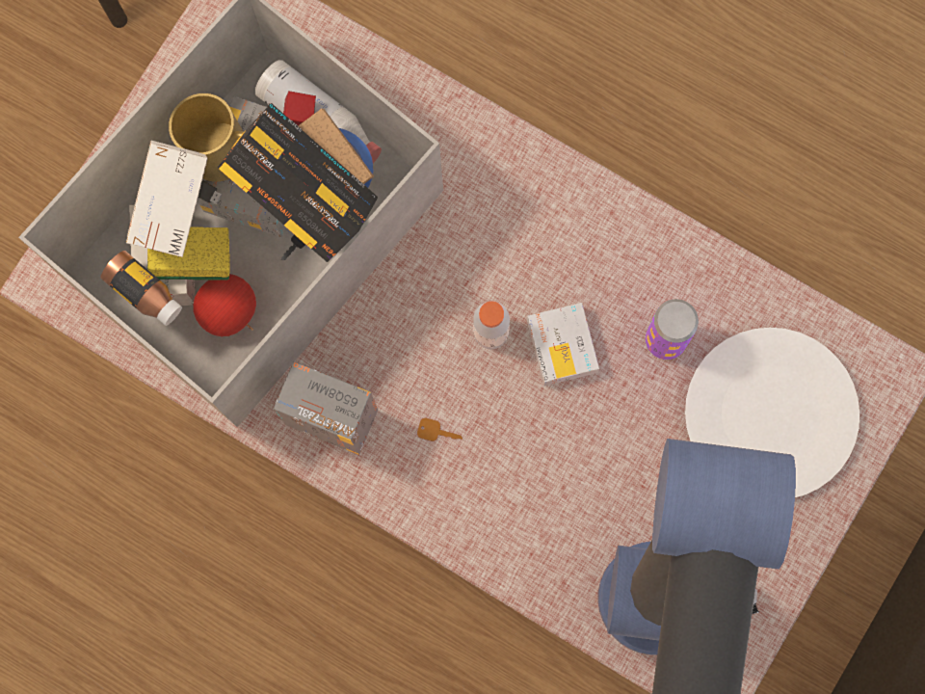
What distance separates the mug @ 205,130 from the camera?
235 centimeters
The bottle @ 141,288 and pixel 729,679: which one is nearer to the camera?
pixel 729,679
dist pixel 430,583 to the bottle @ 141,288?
90 centimeters
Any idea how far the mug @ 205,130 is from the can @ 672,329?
63 centimeters
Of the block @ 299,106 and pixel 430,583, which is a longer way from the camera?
pixel 430,583
